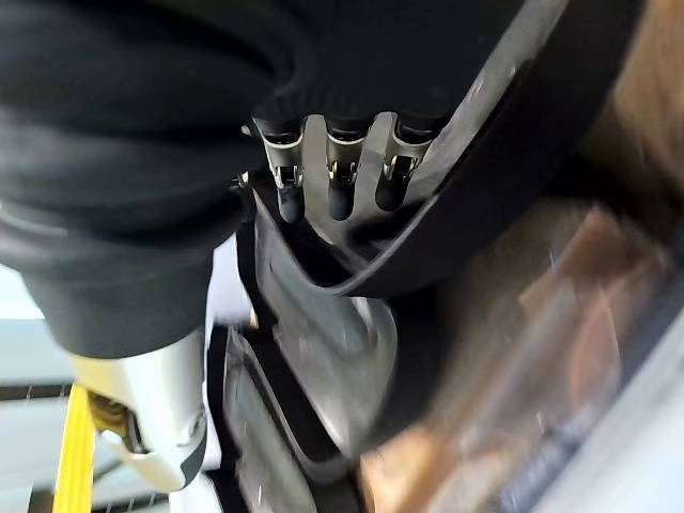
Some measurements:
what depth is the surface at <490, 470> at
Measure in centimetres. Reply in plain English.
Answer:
Relative to the camera, the surface at <490, 470> sits at a depth of 13.5 cm.
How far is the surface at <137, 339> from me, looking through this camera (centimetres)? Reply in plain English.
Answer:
Seen from the camera, the surface at <137, 339> lies at a depth of 7.7 cm.
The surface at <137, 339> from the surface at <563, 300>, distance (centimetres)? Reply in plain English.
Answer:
The distance separating the surface at <137, 339> and the surface at <563, 300> is roughly 12.9 cm.
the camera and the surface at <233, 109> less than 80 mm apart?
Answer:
yes
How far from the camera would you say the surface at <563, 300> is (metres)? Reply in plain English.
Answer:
The estimated depth of the surface at <563, 300> from the camera is 0.114 m.
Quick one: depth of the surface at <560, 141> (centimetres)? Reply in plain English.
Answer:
Seen from the camera, the surface at <560, 141> lies at a depth of 9.6 cm.
